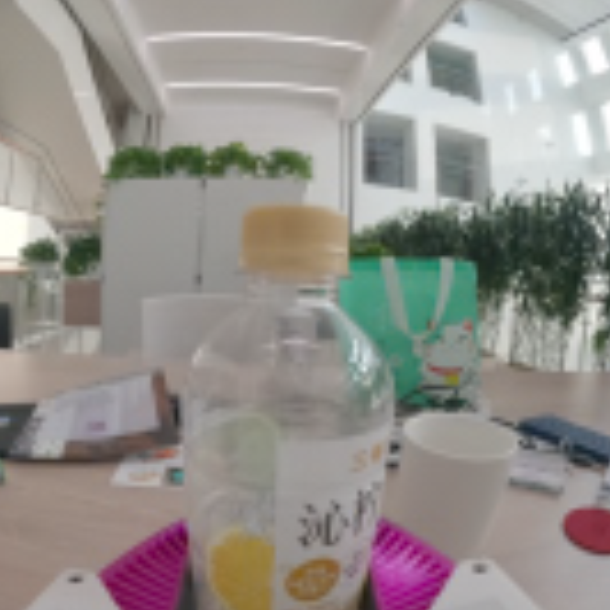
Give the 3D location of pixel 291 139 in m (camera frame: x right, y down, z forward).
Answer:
(-0.270, -4.025, 9.164)

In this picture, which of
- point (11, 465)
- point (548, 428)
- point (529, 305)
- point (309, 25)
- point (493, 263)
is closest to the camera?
point (11, 465)

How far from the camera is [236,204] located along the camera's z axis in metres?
3.027

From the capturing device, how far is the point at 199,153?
121.63 inches

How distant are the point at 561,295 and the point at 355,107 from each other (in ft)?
24.694

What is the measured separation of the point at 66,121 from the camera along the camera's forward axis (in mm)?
5409

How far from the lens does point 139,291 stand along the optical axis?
9.560 feet

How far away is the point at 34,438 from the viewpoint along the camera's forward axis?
0.395 m

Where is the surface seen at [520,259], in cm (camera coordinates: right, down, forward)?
(182.7, -44.2, 304.7)

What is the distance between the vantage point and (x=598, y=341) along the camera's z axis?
233.1 centimetres

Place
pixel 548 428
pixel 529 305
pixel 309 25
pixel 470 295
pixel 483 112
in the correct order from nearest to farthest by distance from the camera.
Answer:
1. pixel 548 428
2. pixel 470 295
3. pixel 529 305
4. pixel 309 25
5. pixel 483 112

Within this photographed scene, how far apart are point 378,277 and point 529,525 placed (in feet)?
1.510

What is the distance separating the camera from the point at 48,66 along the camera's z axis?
4282 mm

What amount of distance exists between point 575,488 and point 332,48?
28.437 ft

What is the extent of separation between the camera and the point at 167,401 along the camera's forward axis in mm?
507

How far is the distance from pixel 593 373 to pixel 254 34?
8041mm

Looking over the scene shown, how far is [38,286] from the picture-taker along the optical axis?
290.1cm

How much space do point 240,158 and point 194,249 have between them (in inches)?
34.01

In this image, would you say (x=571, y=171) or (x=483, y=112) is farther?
(x=483, y=112)

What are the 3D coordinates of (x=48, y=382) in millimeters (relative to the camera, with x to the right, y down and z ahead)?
(-502, 139, 661)

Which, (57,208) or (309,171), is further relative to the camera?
(57,208)

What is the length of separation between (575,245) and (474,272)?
2510mm
